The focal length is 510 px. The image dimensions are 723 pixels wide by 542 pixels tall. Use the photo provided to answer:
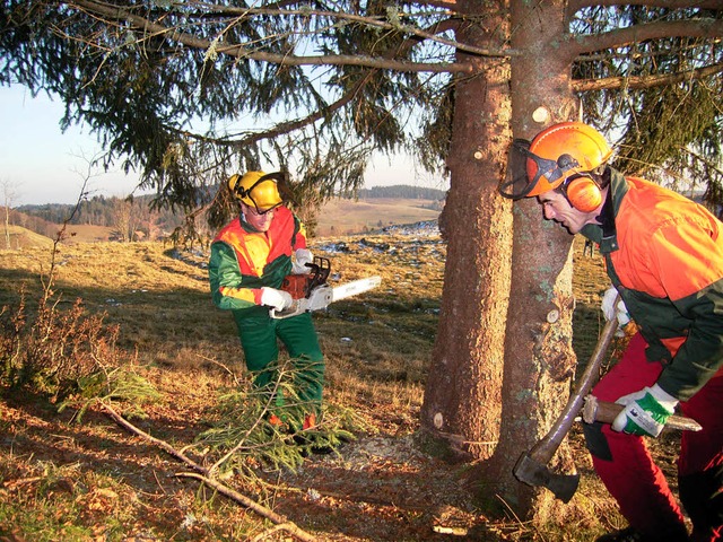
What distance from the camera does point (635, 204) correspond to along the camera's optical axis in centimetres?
236

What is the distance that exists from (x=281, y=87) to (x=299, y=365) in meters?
3.30

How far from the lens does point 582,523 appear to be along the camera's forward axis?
10.2 feet

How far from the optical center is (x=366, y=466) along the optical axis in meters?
3.80

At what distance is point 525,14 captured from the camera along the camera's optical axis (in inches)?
115

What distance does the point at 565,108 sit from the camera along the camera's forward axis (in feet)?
9.60

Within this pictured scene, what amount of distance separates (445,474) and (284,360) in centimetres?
144

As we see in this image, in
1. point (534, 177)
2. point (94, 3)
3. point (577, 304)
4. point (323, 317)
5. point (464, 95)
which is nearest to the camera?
point (534, 177)

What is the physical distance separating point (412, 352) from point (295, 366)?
292 inches

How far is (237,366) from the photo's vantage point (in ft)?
25.1

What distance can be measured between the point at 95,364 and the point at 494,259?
3.83 meters

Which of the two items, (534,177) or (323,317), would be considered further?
(323,317)

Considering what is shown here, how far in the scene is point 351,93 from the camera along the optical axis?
488cm

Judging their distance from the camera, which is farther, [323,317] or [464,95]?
[323,317]

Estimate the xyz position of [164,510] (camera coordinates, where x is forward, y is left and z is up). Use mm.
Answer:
(2869, 1110, -1352)

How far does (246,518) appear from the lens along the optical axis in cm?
283

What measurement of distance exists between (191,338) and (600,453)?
8.91m

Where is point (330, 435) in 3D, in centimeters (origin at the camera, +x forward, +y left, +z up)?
(343, 21, -111)

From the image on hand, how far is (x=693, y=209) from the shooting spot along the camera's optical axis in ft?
7.36

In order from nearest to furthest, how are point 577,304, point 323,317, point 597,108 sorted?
point 597,108
point 323,317
point 577,304

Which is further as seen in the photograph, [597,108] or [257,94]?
[257,94]

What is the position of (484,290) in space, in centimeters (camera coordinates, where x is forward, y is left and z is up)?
(384, -92, -15)

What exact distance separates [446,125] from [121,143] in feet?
11.9
